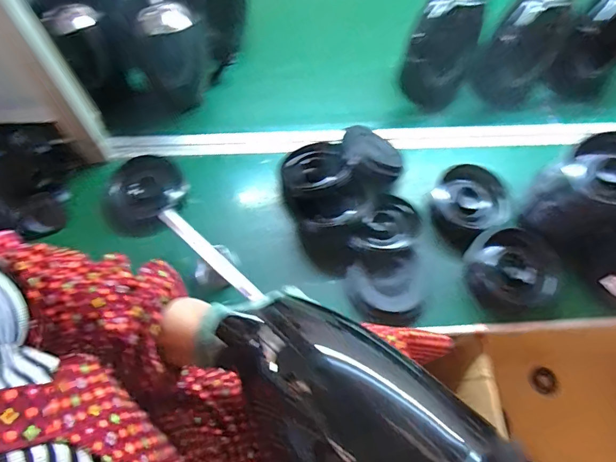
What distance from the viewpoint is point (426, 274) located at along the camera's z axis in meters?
0.626

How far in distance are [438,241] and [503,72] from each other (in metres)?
0.353

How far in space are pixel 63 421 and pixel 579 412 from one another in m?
1.055

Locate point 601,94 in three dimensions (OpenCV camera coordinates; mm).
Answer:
(581, -270, 822)

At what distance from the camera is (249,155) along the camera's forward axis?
0.742 meters

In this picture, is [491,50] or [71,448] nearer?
[71,448]

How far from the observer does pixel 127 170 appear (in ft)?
2.260

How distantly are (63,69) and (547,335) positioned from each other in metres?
1.069

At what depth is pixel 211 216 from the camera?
2.278 feet

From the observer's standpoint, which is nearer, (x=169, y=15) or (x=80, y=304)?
(x=80, y=304)

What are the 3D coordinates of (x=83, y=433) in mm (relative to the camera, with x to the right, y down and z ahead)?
(-144, 131, 268)

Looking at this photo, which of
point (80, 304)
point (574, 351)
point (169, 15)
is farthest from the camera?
point (574, 351)

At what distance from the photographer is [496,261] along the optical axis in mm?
655

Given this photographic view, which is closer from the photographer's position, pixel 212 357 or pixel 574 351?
pixel 212 357

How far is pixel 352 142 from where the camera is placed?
0.694 meters

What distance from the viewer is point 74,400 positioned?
0.280m

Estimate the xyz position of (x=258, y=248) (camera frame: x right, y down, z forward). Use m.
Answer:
(-0.080, 0.029, 0.672)

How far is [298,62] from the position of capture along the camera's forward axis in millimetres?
935

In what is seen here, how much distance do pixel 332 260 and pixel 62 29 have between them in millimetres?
544

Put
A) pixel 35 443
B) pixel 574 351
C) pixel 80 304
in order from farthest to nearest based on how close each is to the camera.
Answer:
pixel 574 351, pixel 80 304, pixel 35 443

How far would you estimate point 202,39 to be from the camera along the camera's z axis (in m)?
0.745

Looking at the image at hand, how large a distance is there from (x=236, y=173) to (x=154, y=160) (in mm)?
140

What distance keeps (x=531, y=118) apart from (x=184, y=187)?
2.250ft
